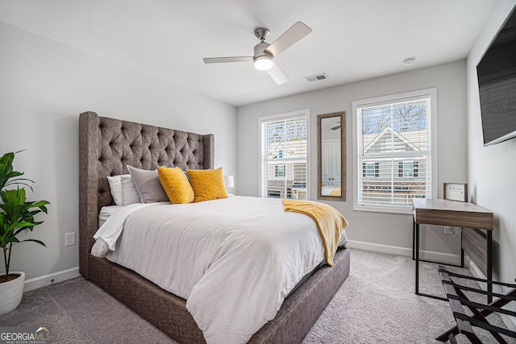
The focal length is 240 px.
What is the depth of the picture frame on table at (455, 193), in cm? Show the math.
Edges: (443, 192), (467, 192)
Actual size: about 27.5 cm
Size in the image = 467 - 443 = 24 px
Distance from the camera = focal length * actual size / size in the image = 240 * 27.5 / 24 = 275.0 cm
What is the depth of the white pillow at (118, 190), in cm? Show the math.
Edges: (117, 175), (117, 205)
Actual size: about 32.3 cm
Size in the image = 205 - 175 = 30 px
Distance from the camera = focal length * actual size / size in the image = 240 * 32.3 / 30 = 258.4 cm
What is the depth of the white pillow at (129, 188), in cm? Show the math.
Edges: (127, 174), (132, 204)
Actual size: about 32.0 cm
Size in the image = sqrt((132 - 127)^2 + (204 - 174)^2) = 30 px
Distance from the camera = focal length * actual size / size in the image = 240 * 32.0 / 30 = 256.0 cm
